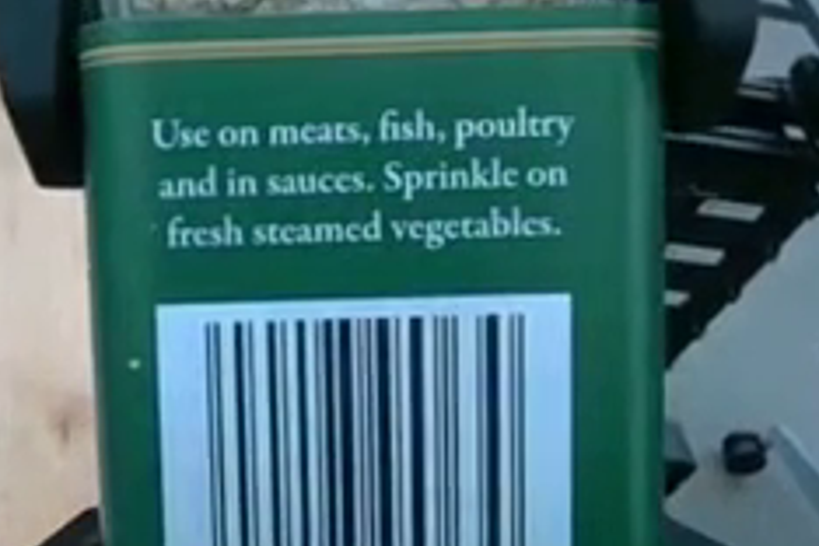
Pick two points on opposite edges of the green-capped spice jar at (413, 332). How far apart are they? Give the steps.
Physical span ≈ 3.9 cm
Opposite edges: (96, 332), (659, 332)
Span in the image = 659 − 96 = 563 px
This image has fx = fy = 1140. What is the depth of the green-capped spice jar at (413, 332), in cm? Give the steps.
Depth = focal length × physical span / span in the image = 1140 × 3.9 / 563 = 7.9 cm
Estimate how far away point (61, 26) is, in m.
0.083
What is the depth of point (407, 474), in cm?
7.8
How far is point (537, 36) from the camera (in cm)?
7.6
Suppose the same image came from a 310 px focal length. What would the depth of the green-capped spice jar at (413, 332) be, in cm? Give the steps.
Depth = focal length × physical span / span in the image = 310 × 3.9 / 563 = 2.1 cm
